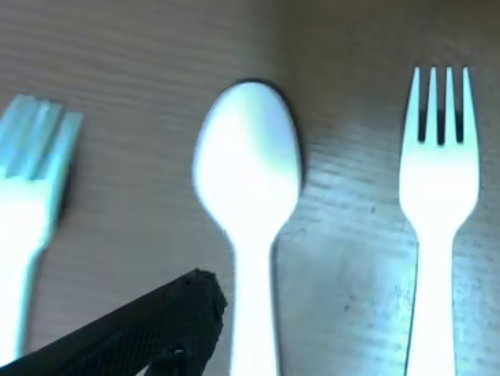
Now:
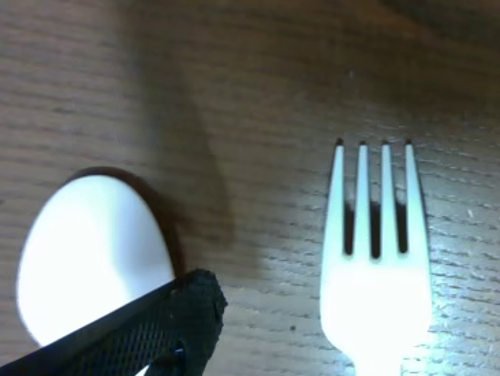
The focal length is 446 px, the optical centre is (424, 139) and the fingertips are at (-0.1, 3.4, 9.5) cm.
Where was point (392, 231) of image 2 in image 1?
[452, 128]
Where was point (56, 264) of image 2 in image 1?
[222, 143]
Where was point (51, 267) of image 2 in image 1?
[218, 145]
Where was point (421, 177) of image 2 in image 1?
[473, 90]
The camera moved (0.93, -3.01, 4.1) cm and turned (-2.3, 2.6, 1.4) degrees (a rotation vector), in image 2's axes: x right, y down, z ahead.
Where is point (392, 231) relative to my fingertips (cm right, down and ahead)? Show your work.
Same point in image 1: (452, 128)
Lens distortion: small
With the camera's turn undone = (452, 128) rotated by (2.3, -2.6, -1.4) degrees = (431, 110)
Disparity in y = 110 - 231 = -121 px
Pixels from centre = 110 - 139 = -29 px
Depth = (focal length * move down - pixels from centre * move ahead) / disparity = (446 * (-3.01) - (-29) * 4.1) / (-121) = (-1342.46 - (-118.9)) / (-121) = -1223.56 / (-121) = 10.1 cm
Right of the camera = (x - centre x) * depth / focal length = (392 - 424) * 10.1 / 446 = -0.7 cm
Down from the camera = (y - centre y) * depth / focal length = (231 - 139) * 10.1 / 446 = 2.1 cm
Offset = (right, down, depth) - fingertips = (-0.7, 2.1, 10.1) - (-0.1, 3.4, 9.5) = (-0.6, -1.3, 0.6) cm
Between the fingers? maybe
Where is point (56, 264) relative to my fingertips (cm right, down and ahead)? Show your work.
Same point in image 1: (222, 143)
Lens distortion: small
With the camera's turn undone = (222, 143) rotated by (2.3, -2.6, -1.4) degrees = (197, 130)
Disparity in x = 197 - 56 = 141 px
Pixels from centre = 197 - 424 = -227 px
Depth = (focal length * move right - pixels from centre * move ahead) / disparity = (446 * 0.93 - (-227) * 4.1) / 141 = (414.78 - (-930.7)) / 141 = 1345.48 / 141 = 9.5 cm
Right of the camera = (x - centre x) * depth / focal length = (56 - 424) * 9.5 / 446 = -7.8 cm
Down from the camera = (y - centre y) * depth / focal length = (264 - 139) * 9.5 / 446 = 2.7 cm
Offset = (right, down, depth) - fingertips = (-7.8, 2.7, 9.5) - (-0.1, 3.4, 9.5) = (-7.7, -0.7, 0.0) cm
Between the fingers? no
